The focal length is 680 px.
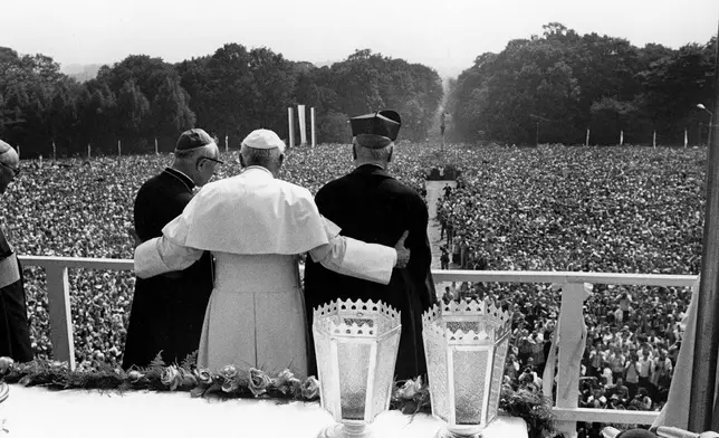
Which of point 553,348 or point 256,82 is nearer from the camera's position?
point 553,348

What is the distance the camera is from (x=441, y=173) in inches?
215

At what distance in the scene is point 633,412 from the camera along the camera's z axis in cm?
308

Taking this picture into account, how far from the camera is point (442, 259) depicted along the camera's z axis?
17.2ft

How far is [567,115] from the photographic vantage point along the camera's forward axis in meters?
5.59

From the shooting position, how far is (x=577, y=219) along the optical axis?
6.67 meters

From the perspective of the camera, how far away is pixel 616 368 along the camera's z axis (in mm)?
5500

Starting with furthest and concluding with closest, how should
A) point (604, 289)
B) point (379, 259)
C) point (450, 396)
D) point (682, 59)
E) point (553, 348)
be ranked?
point (604, 289), point (682, 59), point (553, 348), point (379, 259), point (450, 396)

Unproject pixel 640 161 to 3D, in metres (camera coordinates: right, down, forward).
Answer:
(2.39, -0.49, 5.76)

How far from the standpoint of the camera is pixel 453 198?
5676 millimetres

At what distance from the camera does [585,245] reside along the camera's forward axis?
6836 millimetres

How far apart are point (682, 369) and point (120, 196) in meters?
4.98

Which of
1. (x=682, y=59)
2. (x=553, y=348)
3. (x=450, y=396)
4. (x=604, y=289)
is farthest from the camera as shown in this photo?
(x=604, y=289)

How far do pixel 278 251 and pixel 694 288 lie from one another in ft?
4.58

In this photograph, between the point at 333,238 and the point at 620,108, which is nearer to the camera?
the point at 333,238

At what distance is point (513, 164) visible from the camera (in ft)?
19.2

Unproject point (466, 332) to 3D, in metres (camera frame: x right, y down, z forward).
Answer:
(0.21, 0.23, 1.35)

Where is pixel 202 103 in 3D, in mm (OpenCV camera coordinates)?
(-1198, -883, 5160)

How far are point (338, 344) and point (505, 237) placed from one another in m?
5.46

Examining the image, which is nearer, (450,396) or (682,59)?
(450,396)

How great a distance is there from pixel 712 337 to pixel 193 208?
174 cm

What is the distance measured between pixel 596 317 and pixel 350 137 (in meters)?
3.10

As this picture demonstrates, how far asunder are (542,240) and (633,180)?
106cm
